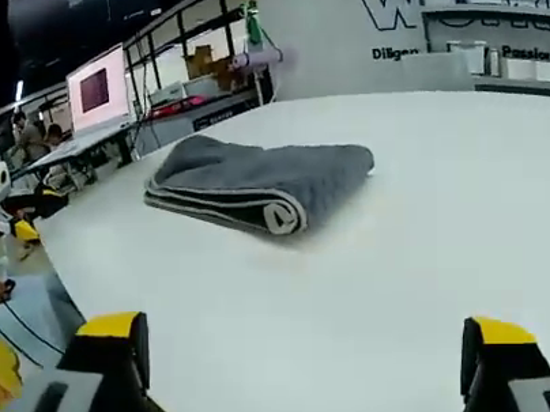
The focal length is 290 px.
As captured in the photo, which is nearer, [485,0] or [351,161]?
[351,161]

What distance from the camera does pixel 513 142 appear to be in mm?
368

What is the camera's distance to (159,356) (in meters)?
0.184

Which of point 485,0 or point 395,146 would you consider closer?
point 395,146

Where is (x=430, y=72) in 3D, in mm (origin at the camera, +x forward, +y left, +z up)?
(1274, -845, 726)

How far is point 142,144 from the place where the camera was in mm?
2795

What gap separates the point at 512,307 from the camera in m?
0.138

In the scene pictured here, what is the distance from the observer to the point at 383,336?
164 millimetres

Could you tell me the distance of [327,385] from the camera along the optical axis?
143 millimetres

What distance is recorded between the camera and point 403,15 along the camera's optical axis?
6.541 ft

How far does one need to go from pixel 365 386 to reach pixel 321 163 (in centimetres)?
26.2

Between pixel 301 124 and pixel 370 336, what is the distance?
2.264ft

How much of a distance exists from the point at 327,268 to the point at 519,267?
166 millimetres

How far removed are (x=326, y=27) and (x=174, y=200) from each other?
2.716 m

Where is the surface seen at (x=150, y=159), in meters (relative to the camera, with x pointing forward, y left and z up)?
(0.813, 0.385, 0.134)

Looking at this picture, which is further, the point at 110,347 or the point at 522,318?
the point at 522,318

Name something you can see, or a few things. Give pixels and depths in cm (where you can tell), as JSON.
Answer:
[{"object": "table", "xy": [524, 239], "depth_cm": 18.5}, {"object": "towel", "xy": [257, 184]}]

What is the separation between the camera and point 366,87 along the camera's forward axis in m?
2.546
